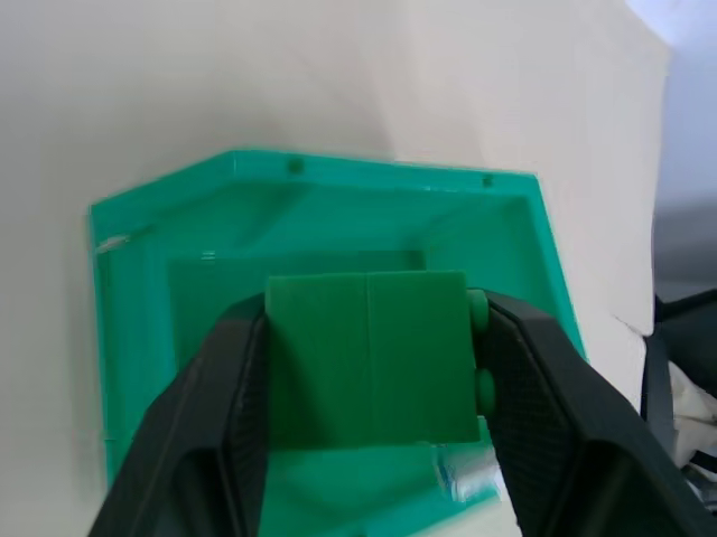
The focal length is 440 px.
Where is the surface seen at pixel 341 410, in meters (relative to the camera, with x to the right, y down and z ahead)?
(-0.002, 0.027, 0.083)

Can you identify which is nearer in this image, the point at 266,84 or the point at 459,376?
the point at 459,376

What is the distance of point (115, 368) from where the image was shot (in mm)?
122

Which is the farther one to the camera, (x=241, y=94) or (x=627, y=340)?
(x=627, y=340)

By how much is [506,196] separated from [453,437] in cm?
11.9

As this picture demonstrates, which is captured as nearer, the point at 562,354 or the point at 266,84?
the point at 562,354

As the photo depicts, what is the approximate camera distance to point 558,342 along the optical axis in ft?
0.233

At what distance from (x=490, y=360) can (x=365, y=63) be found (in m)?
0.224

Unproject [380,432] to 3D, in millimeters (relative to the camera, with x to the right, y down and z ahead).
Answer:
(5, 31, 82)

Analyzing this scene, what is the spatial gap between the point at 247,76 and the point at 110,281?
0.138m

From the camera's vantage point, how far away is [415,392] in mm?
83

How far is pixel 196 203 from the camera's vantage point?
120 mm

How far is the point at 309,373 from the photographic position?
84 millimetres

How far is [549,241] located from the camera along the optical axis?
0.637 ft

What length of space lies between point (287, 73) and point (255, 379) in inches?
7.92

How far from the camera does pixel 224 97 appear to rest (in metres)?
0.210

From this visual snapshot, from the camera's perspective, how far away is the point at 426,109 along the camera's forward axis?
272 mm

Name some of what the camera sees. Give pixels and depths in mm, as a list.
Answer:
- open teal bin (145, 291): 126 mm
- green block (368, 357): 84 mm
